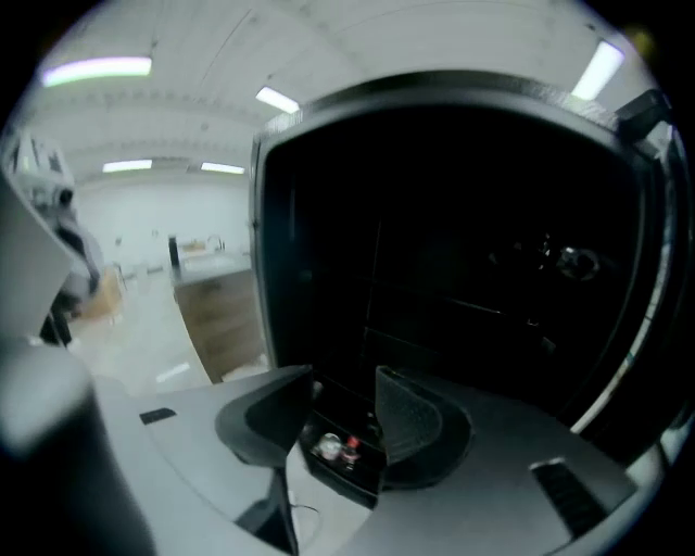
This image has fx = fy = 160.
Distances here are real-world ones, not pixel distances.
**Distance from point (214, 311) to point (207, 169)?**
455.5 centimeters

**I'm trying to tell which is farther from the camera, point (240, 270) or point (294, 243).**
point (240, 270)

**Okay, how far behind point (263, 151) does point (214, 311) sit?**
52.5 centimeters

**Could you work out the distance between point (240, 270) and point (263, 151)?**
75.0 centimeters

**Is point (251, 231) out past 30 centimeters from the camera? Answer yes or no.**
no

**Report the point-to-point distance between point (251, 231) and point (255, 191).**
4.8 centimeters

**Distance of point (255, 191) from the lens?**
16.0 centimeters

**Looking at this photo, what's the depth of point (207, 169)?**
283.3 centimeters

